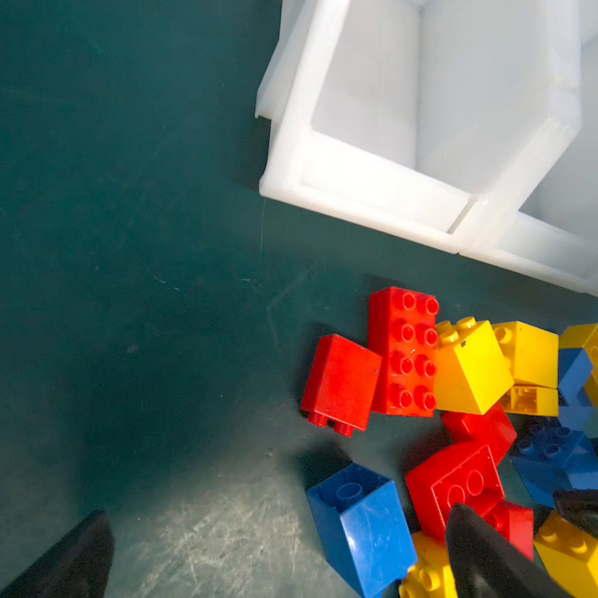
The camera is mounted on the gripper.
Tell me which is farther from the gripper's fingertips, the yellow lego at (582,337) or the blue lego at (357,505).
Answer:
The yellow lego.
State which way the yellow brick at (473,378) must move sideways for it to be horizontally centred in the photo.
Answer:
Left.
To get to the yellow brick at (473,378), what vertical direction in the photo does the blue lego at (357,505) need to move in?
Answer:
Up.
